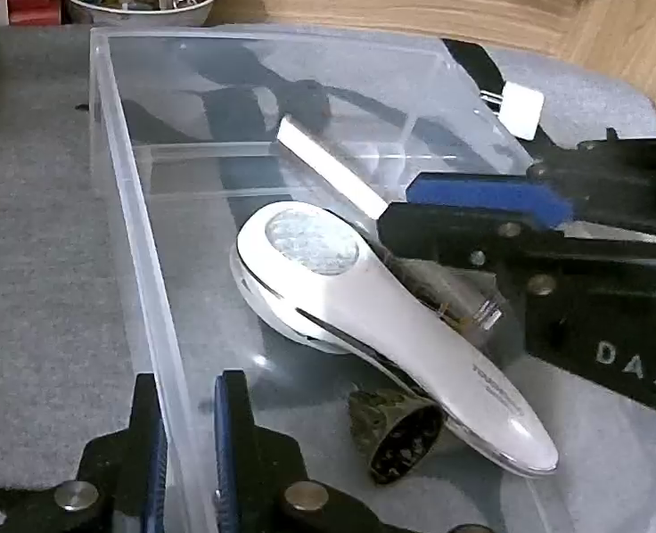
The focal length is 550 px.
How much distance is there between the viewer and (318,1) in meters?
0.423

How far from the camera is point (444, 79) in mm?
244

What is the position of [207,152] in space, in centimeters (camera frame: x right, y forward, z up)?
(-5.3, 23.8, 5.1)

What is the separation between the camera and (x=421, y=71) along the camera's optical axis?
0.243 metres

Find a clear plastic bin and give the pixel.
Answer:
[123,176]

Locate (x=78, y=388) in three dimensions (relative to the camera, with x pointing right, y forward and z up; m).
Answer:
(-0.082, 0.168, -0.042)

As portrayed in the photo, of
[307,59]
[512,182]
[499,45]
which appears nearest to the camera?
[512,182]

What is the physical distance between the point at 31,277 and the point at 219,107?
0.104 metres

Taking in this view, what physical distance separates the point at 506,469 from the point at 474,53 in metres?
0.359

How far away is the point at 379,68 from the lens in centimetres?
23.4

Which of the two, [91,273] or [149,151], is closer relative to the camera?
[91,273]

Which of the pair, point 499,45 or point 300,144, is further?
point 499,45

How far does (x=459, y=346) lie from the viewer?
7.53 inches

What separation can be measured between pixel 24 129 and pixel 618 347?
0.258 meters

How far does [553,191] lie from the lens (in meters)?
0.165

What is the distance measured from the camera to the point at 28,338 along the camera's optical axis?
0.172 m

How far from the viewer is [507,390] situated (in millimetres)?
191
